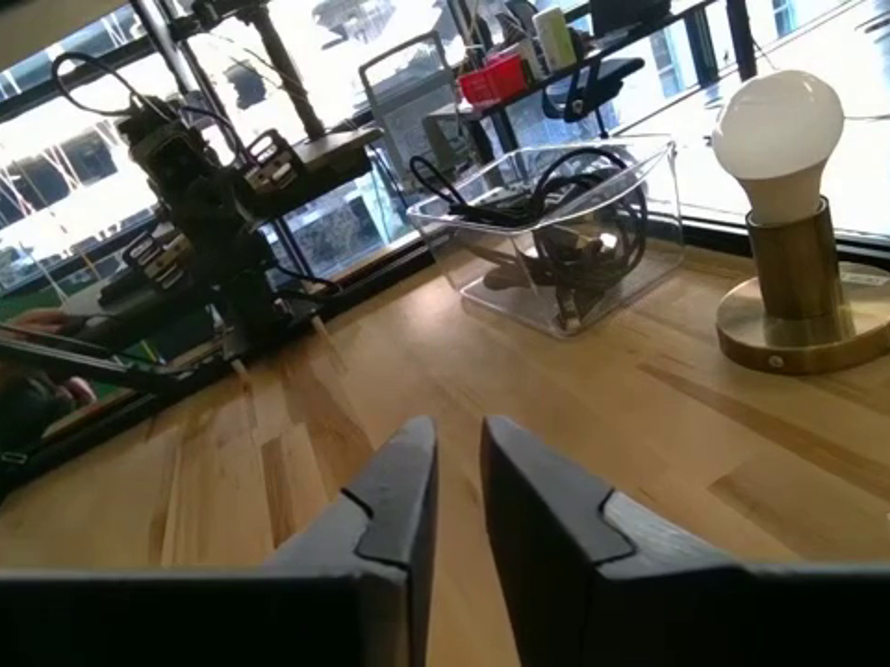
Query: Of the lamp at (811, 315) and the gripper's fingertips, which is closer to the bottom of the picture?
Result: the gripper's fingertips
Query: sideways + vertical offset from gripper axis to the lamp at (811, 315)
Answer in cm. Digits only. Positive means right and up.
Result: 21.7, -5.3
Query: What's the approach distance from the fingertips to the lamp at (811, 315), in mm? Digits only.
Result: 225
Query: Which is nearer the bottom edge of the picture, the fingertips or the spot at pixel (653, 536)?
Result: the spot at pixel (653, 536)
